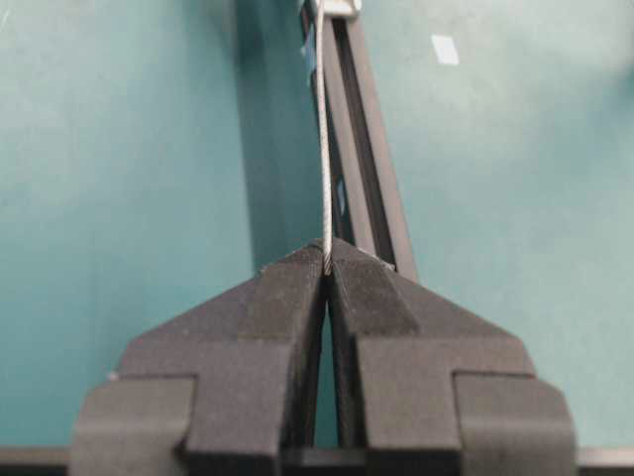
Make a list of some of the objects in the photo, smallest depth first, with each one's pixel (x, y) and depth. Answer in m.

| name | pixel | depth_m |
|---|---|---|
| metal rail | [368, 212] | 0.211 |
| white paper piece | [445, 49] | 0.314 |

